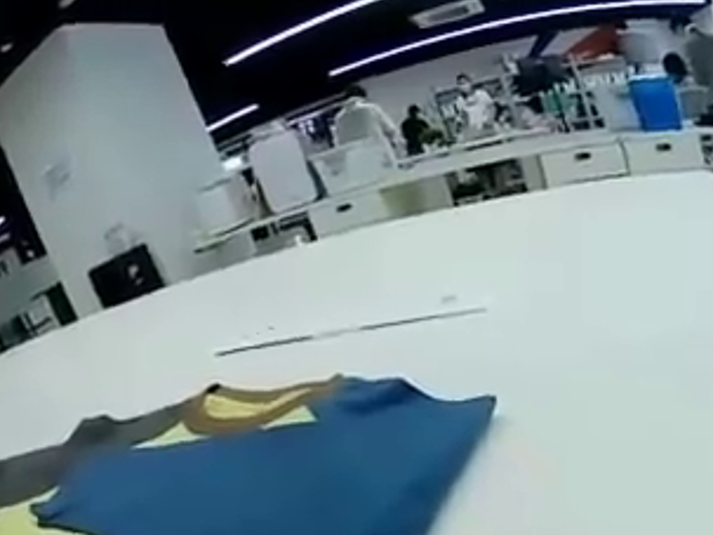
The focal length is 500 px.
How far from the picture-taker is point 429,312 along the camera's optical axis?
44.7 centimetres

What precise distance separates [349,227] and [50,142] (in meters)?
2.037

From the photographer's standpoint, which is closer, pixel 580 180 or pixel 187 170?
pixel 580 180

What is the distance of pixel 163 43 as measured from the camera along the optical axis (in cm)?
329.7

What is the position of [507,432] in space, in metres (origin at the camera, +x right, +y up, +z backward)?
(0.080, -0.080, -0.239)

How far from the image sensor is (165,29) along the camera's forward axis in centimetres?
353.4

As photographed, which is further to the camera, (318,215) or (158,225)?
(158,225)

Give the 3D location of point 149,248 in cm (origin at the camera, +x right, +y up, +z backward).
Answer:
(-120.2, 14.9, -276.3)

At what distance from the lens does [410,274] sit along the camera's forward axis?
0.601 metres

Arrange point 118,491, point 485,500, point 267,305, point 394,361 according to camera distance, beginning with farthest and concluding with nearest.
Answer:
point 267,305 → point 394,361 → point 118,491 → point 485,500

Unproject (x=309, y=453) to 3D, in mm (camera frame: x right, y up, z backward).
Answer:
(-25, -102, -258)

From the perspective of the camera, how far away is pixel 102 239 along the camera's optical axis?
2800 millimetres

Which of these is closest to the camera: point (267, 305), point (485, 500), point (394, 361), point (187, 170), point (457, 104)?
point (485, 500)

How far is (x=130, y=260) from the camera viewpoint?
103.32 inches

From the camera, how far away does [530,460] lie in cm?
21.2

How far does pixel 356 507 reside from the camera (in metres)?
0.196

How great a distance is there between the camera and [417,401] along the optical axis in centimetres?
29.0

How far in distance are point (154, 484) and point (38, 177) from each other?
3313mm

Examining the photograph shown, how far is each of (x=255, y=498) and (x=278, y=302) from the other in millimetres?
441

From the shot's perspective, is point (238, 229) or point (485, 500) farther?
point (238, 229)

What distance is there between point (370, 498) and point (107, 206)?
2977 mm

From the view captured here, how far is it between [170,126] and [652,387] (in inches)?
134.54

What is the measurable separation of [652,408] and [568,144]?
2110 mm
